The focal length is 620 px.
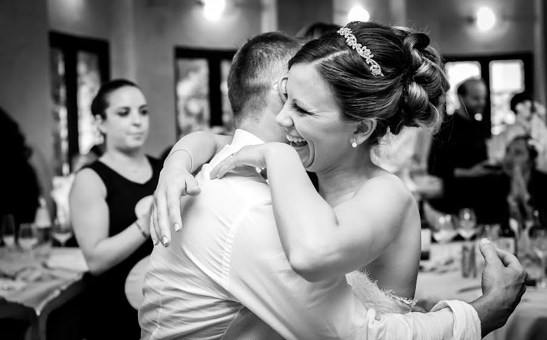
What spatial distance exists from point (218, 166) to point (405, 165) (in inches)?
168

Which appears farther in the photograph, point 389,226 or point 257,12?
point 257,12

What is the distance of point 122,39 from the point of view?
8.91m

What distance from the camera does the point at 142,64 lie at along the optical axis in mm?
9062

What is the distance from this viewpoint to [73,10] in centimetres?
774

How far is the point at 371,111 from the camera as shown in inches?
54.3

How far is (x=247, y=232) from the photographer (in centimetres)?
122

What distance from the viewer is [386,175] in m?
1.45

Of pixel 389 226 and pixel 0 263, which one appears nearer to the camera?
pixel 389 226

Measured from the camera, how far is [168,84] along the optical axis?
9.22 m

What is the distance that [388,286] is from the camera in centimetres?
148

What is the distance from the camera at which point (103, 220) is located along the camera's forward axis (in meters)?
2.57

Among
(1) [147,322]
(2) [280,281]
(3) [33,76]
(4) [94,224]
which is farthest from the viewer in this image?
(3) [33,76]

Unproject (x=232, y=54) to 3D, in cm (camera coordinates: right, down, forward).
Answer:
(-63, -176, 945)

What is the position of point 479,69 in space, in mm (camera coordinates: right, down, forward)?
(3401, -1663, 10234)

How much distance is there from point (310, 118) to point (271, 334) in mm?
482

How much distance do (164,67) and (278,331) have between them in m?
8.38

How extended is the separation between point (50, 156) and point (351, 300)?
233 inches

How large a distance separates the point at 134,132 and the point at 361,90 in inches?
69.5

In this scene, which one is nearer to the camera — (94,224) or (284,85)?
(284,85)

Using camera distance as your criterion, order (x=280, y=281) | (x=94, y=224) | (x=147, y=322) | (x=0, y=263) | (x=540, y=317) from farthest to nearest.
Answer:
(x=0, y=263) → (x=94, y=224) → (x=540, y=317) → (x=147, y=322) → (x=280, y=281)

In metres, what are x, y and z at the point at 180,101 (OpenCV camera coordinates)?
(-1.45, -1.06, 9.61)

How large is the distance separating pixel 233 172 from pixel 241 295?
0.96ft
